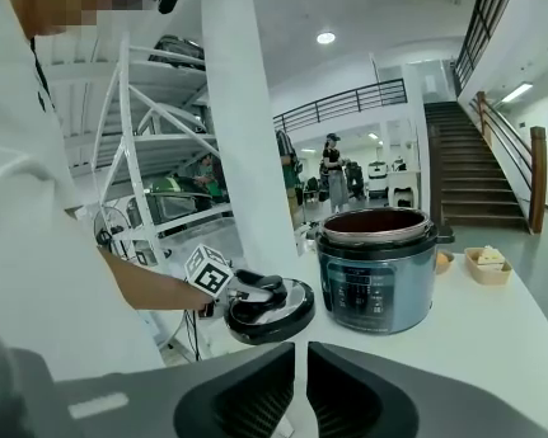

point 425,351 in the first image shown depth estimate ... 22.4 centimeters.
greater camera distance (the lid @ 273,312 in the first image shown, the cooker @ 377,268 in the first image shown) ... The lid.
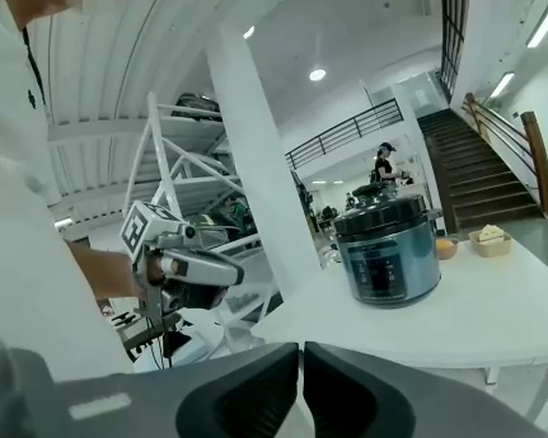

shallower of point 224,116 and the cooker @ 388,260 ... The cooker @ 388,260.
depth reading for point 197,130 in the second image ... 133.2 centimeters.
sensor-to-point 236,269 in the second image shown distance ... 23.2 centimeters.
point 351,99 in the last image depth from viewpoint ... 614.4 centimeters.
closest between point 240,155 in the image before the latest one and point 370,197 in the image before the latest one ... Point 240,155 in the image before the latest one.
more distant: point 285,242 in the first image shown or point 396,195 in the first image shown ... Point 396,195 in the first image shown.
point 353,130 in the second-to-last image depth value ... 606.0 centimeters.
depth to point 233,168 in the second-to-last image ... 103.8 centimeters.
